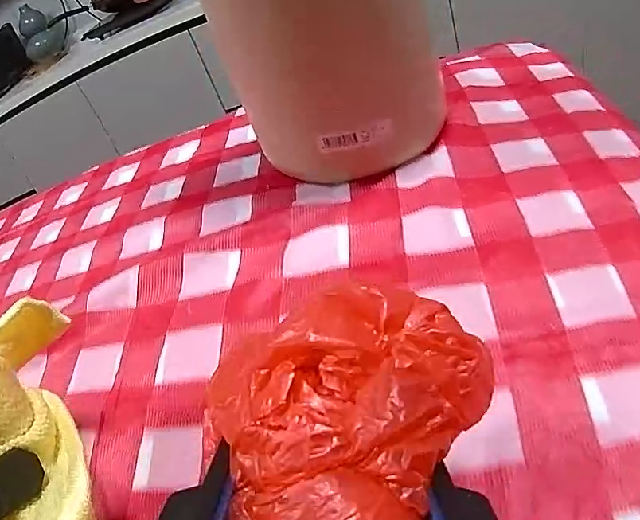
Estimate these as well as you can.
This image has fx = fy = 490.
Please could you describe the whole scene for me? A table is covered with a red and white checked cloth, and a plain, pale cylindrical container with a barcode sticker stands on it. A crumpled, shiny red plastic item is at the gripper in the foreground, with a yellow cloth-like item at the left edge. Behind the table are light grey cabinets and a counter with a few objects on it.
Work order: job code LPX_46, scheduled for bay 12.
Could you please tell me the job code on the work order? LPX_46
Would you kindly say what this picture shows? It shows a crumpled red plastic item at the gripper, above a checked tablecloth with a large pale cylindrical container and a yellow cloth on it.
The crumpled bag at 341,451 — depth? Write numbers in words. Nine centimetres
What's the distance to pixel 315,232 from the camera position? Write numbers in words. Twenty-seven centimetres
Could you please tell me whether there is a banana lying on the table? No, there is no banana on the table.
